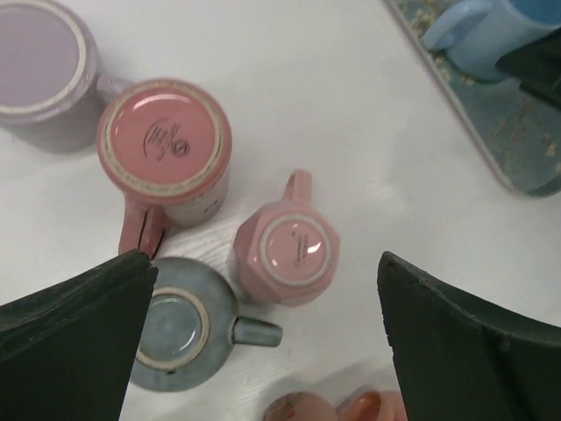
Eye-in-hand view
**Considering only the faceted pink mug at (287, 241) and the blue mug at (482, 28), is the faceted pink mug at (287, 241) in the foreground or the background?**
the foreground

**Suppose a depth-based mist overlay is applied to the picture. Which of the faceted pink mug at (287, 241) or the blue mug at (482, 28) would be hidden more by the mist?**
the blue mug

**Suppose a calibration error shifted a marker from the blue mug at (482, 28) to the patterned pink mug at (165, 131). In which direction is the shift, left or right?**
left

**Cutting a strip off one side of this photo to lose the faceted pink mug at (287, 241) but keep the blue mug at (482, 28), which side should I cut, right or left?**
left

**If the picture were mirrored vertically, on which side of the patterned pink mug at (165, 131) would the faceted pink mug at (287, 241) show up, left or right?**
right

